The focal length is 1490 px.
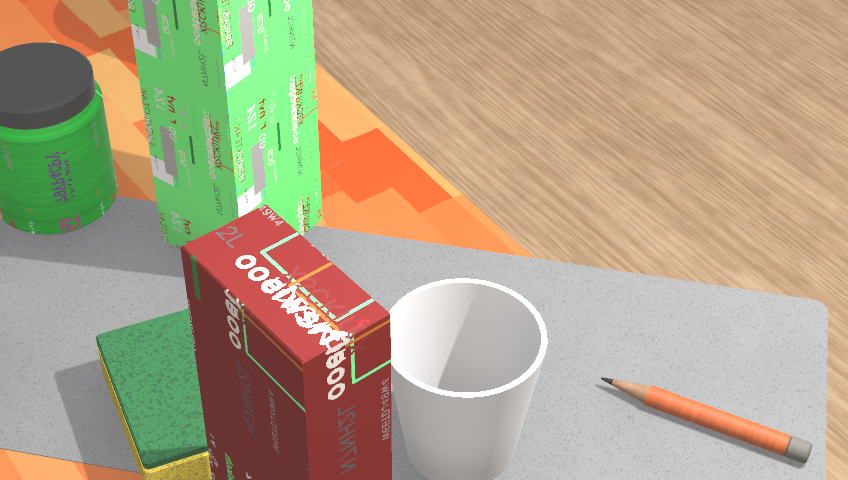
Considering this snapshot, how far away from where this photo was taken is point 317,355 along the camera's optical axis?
57.6 centimetres

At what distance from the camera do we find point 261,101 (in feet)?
2.65

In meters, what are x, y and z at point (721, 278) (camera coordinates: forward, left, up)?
(1.971, -0.393, -0.051)

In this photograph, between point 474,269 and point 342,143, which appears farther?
point 342,143

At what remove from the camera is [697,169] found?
7.014 feet

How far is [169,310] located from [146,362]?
7.6 cm

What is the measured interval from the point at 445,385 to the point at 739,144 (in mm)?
1478

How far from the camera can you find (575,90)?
227.6 cm

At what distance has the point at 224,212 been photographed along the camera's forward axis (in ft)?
2.76

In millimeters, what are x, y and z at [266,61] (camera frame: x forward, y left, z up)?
(796, 84, 95)

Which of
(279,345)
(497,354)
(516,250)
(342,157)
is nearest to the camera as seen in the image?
(279,345)

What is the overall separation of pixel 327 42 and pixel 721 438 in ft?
5.45

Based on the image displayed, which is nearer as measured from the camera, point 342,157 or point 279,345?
point 279,345

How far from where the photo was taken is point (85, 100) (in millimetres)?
856

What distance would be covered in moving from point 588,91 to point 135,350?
1.57m

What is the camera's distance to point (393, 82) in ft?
7.50

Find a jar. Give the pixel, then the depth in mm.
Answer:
[52,141], 849 mm

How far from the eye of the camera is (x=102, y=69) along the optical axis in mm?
1028
